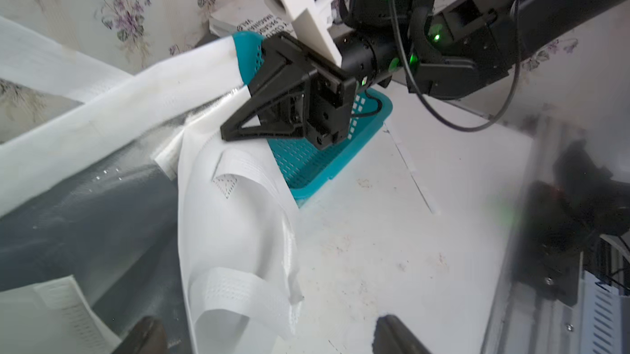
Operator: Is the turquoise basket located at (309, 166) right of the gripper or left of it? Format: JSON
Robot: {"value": "right"}
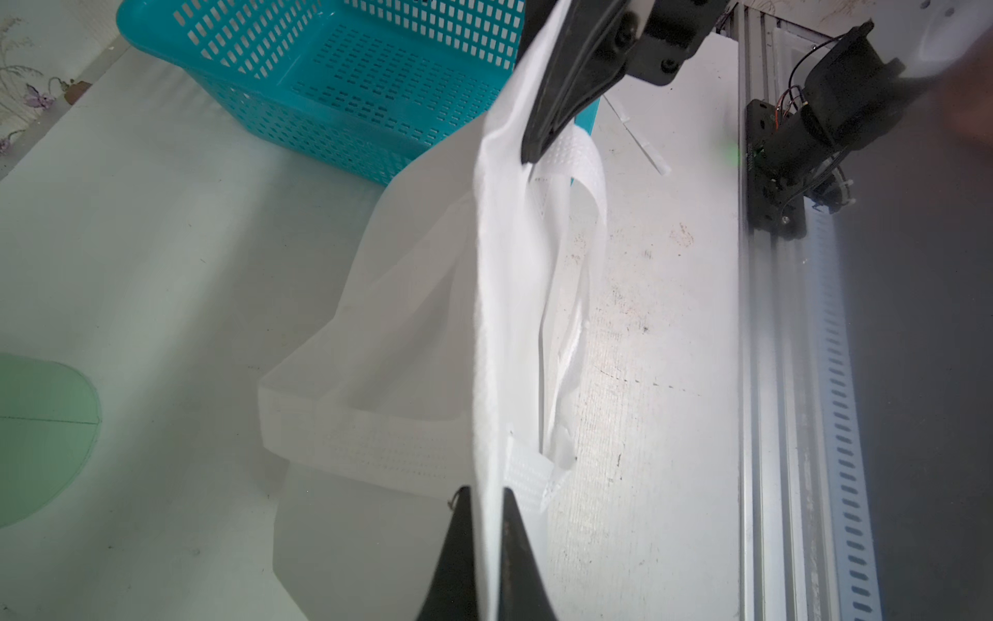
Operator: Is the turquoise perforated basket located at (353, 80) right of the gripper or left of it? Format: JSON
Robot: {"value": "left"}
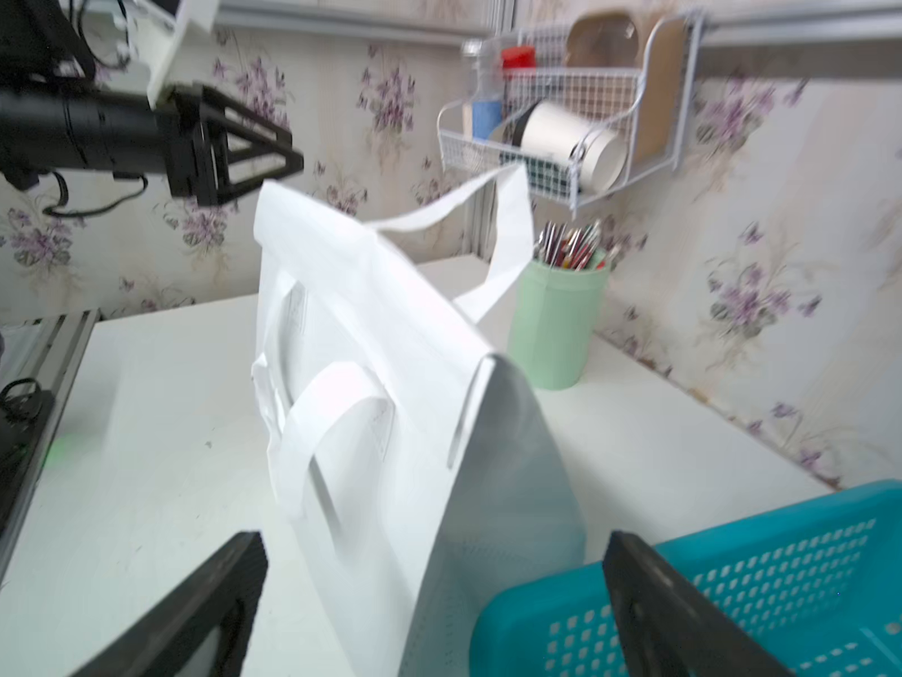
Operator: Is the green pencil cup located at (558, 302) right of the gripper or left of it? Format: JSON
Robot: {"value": "right"}
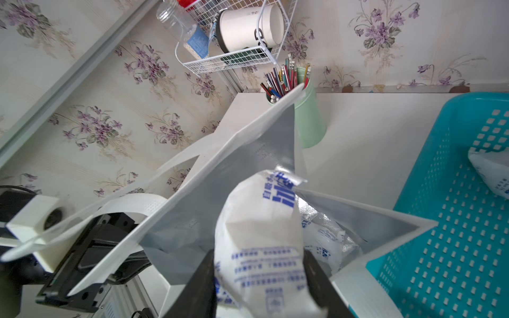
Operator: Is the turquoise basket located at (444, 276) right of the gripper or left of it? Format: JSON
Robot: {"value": "right"}
